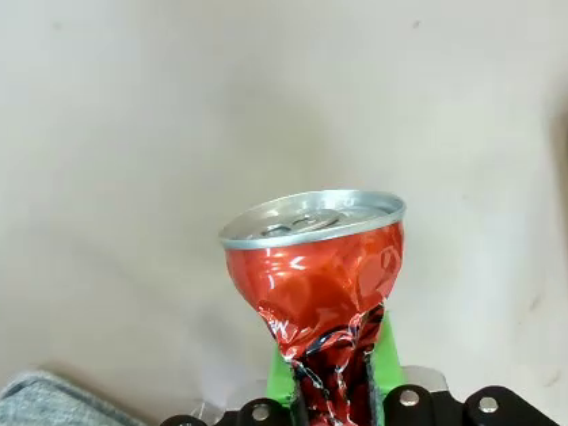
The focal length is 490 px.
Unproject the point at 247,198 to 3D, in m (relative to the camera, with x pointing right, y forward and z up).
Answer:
(-0.015, 0.197, 0.006)

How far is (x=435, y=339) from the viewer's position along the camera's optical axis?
225mm

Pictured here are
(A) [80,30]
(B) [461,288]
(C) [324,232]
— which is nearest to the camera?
(C) [324,232]

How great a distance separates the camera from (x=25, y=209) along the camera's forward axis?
188 mm

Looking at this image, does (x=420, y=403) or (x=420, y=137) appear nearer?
(x=420, y=403)

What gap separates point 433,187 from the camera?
0.672ft

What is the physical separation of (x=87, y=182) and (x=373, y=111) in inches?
4.69

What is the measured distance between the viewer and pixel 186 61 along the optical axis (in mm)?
181

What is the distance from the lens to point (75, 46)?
174 millimetres

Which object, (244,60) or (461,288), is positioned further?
(461,288)

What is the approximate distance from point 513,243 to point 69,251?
0.659ft

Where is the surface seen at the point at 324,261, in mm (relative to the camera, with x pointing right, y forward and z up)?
(10, 120, -12)

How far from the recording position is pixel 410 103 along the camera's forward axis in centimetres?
19.4

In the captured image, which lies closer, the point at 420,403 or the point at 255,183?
the point at 420,403

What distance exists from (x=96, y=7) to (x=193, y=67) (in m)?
0.046

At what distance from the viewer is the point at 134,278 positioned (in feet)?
0.659

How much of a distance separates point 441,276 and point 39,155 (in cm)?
18.3

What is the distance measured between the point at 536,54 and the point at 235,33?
13.3 centimetres

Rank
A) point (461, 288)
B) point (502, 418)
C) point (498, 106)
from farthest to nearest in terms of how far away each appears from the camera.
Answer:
point (461, 288), point (498, 106), point (502, 418)

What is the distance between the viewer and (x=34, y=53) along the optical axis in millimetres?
173

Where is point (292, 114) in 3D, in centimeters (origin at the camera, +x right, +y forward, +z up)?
(0.3, 19.1, 3.9)

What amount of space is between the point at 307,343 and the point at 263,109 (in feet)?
0.330

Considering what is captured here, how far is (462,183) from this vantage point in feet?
0.675
